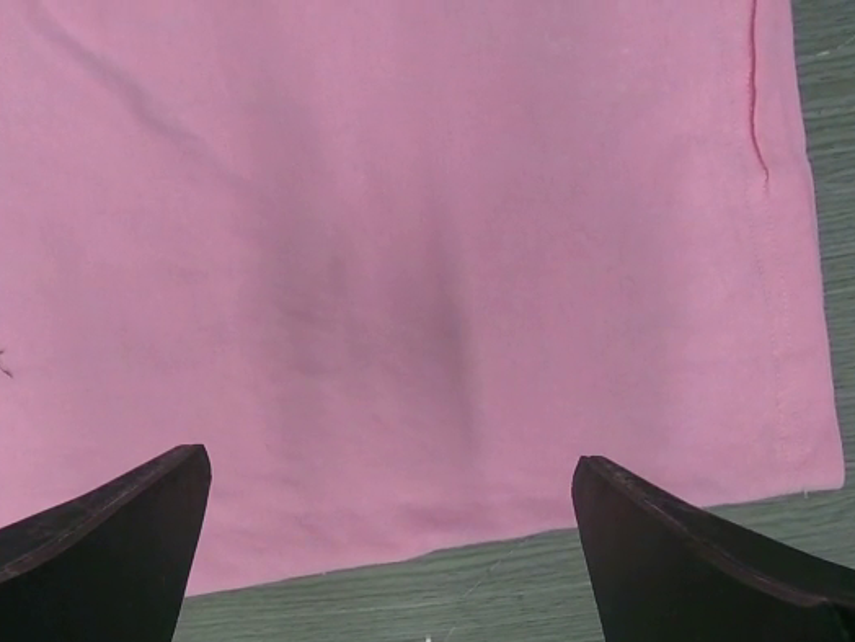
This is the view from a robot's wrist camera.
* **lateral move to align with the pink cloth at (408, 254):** 0.6 centimetres right
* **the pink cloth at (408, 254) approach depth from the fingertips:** 11.3 centimetres
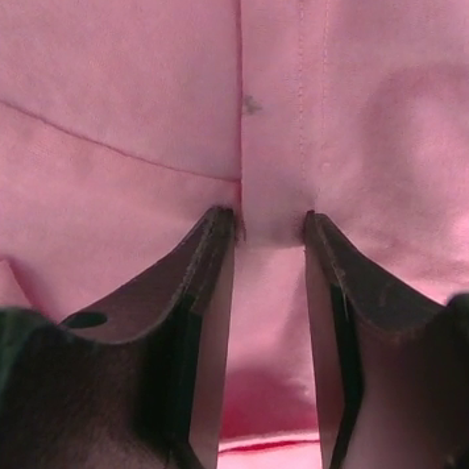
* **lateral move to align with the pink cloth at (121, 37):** 3.6 centimetres left
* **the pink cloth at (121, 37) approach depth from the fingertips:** 2.5 centimetres
